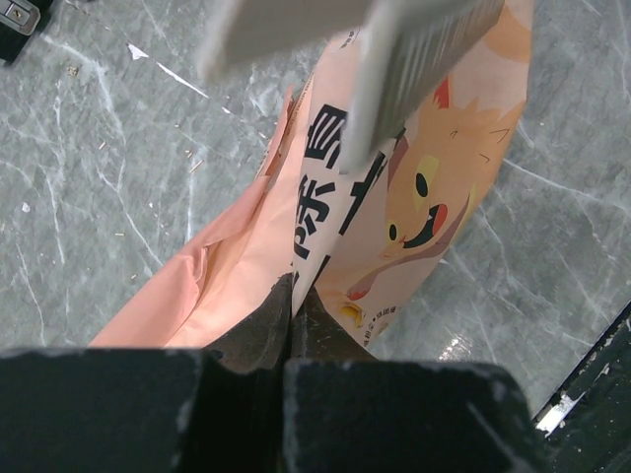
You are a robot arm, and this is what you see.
- Of pixel (284, 313) and pixel (253, 115), which one is farther from the camera?
- Pixel (253, 115)
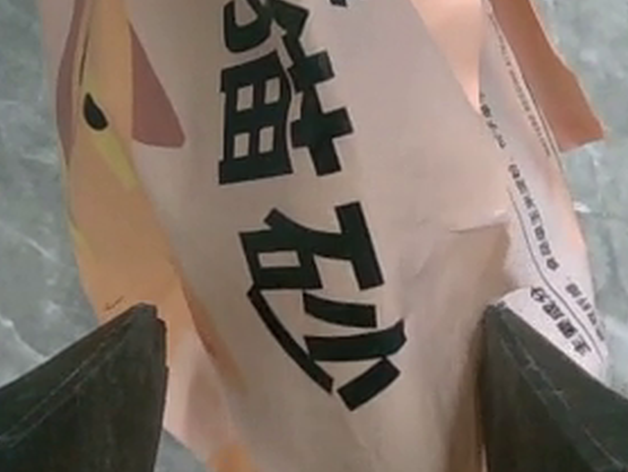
- Of pixel (312, 217) and pixel (35, 152), which one is farther from the camera?
- Pixel (35, 152)
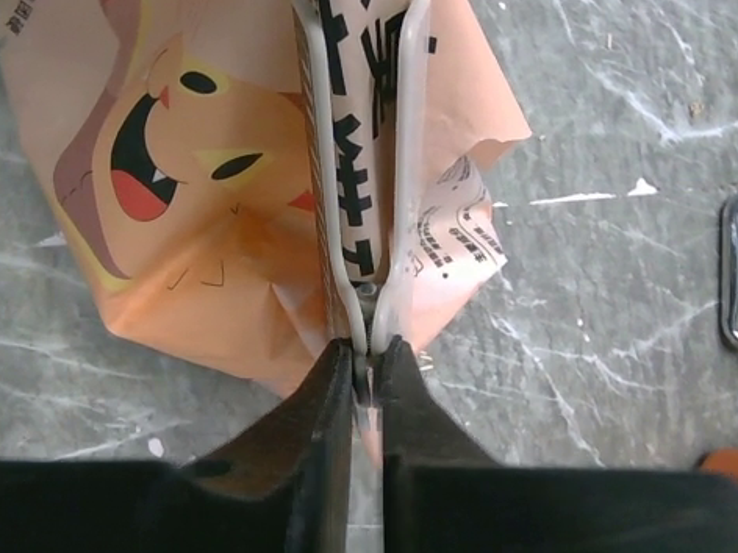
- Of pixel (268, 389) and pixel (388, 117), which one is farther from the camera?
- Pixel (268, 389)
